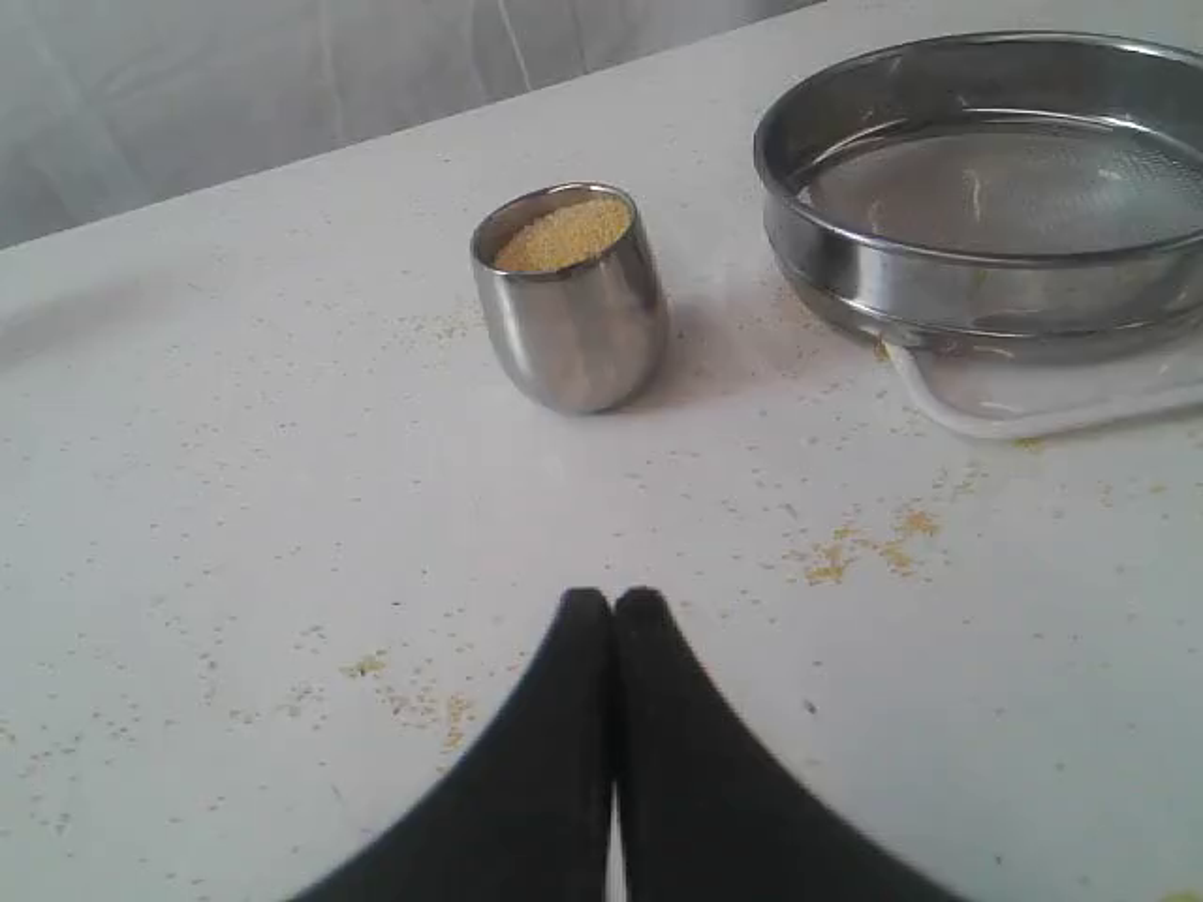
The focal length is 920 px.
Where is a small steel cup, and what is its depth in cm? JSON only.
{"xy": [574, 303], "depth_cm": 33.4}
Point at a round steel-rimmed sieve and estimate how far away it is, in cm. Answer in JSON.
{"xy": [987, 179], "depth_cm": 45.1}
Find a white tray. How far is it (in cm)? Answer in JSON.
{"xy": [1053, 393], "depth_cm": 33.9}
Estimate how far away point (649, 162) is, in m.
0.558
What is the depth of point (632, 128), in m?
0.603
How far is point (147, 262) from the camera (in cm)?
60.9
